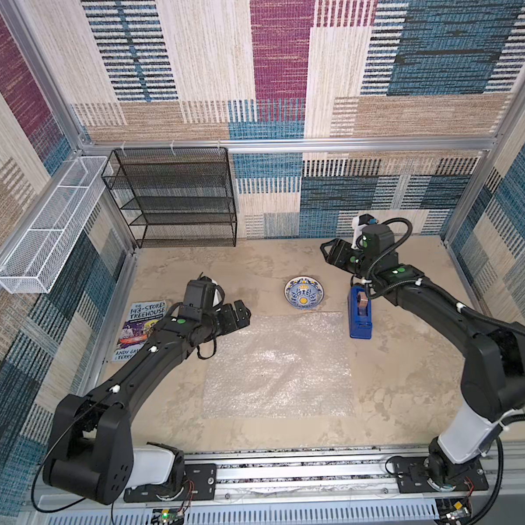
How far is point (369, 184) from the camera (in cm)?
110.3
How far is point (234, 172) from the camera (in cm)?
105.4
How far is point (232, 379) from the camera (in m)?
0.895
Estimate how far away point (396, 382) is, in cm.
89.9
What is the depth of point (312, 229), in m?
1.247
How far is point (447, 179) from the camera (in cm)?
108.5
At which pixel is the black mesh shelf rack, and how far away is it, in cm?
(172, 197), 113.4 cm
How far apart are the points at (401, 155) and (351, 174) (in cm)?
15.7
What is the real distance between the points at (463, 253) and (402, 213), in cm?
26.0
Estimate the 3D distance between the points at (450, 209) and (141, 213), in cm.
107.9
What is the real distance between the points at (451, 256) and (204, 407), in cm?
101.2
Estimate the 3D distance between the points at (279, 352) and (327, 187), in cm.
55.9
